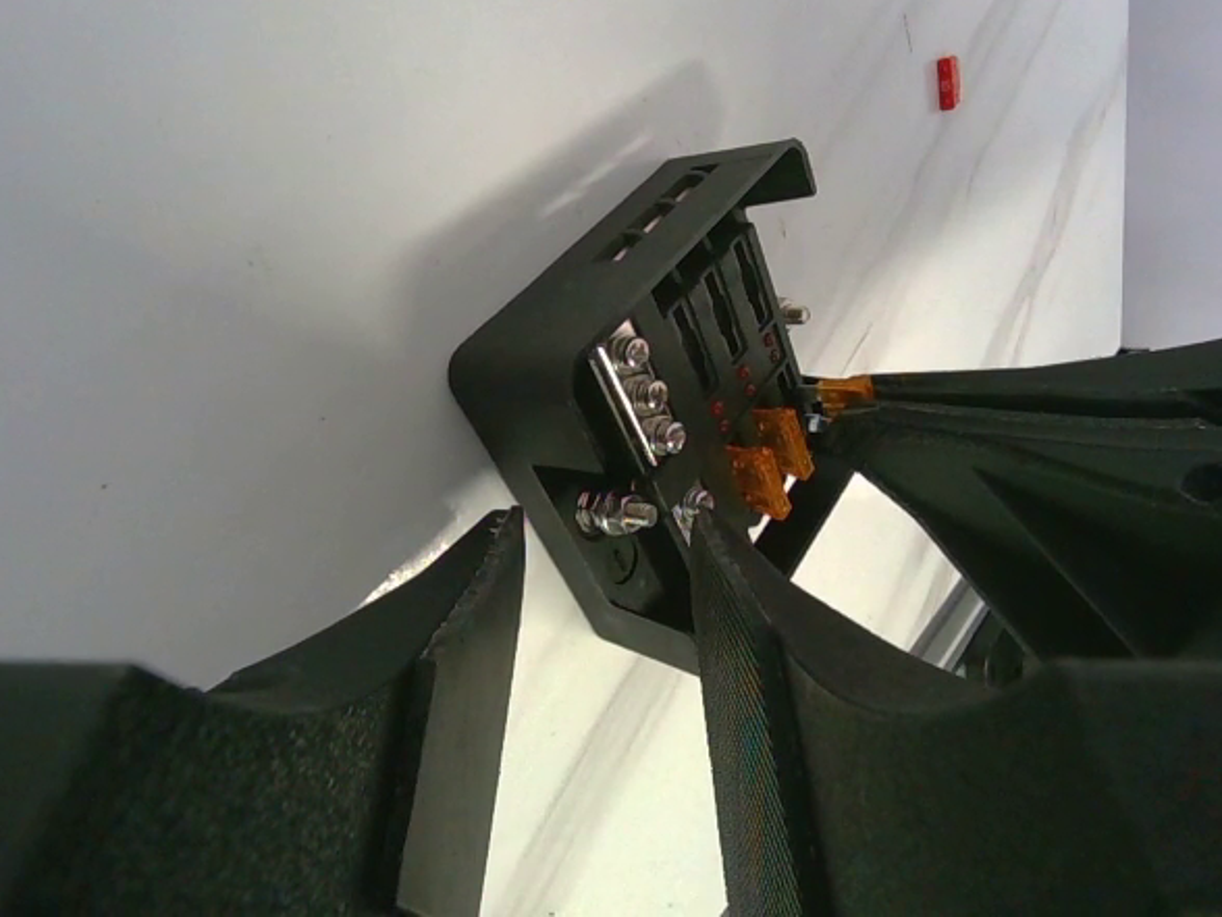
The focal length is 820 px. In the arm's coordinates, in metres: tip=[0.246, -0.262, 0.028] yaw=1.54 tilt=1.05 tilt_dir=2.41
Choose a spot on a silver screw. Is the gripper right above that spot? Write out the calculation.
Silver screw: at (663, 433)
Where the gripper would land: (541, 511)
Offset right in the picture ≈ 0.020 m
Offset up in the picture ≈ 0.015 m
Picture right, in the arm's axes = (cos(yaw), sin(yaw)) = (cos(1.54), sin(1.54)) = (0.031, 1.000)
Picture up, in the arm's axes = (-sin(yaw), cos(yaw)) = (-1.000, 0.031)
Move = offset right × picture right + offset up × picture up = 0.020 × (0.031, 1.000) + 0.015 × (-1.000, 0.031) = (-0.014, 0.020) m
Target = tip + move = (0.246, -0.262) + (-0.014, 0.020) = (0.232, -0.242) m
Distance to move = √((-0.014)² + 0.020²) = 0.024 m
Lined up (within 0.02 m)? 0.024 ≥ 0.02, so no
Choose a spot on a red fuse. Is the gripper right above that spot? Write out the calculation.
Red fuse: at (950, 84)
Where the gripper would land: (541, 511)
Offset right in the picture ≈ 0.224 m
Offset up in the picture ≈ 0.121 m
Picture right, in the arm's axes = (cos(yaw), sin(yaw)) = (cos(1.54), sin(1.54)) = (0.031, 1.000)
Picture up, in the arm's axes = (-sin(yaw), cos(yaw)) = (-1.000, 0.031)
Move = offset right × picture right + offset up × picture up = 0.224 × (0.031, 1.000) + 0.121 × (-1.000, 0.031) = (-0.114, 0.228) m
Target = tip + move = (0.246, -0.262) + (-0.114, 0.228) = (0.132, -0.034) m
Distance to move = √((-0.114)² + 0.228²) = 0.255 m
Lined up (within 0.02 m)? 0.255 ≥ 0.02, so no
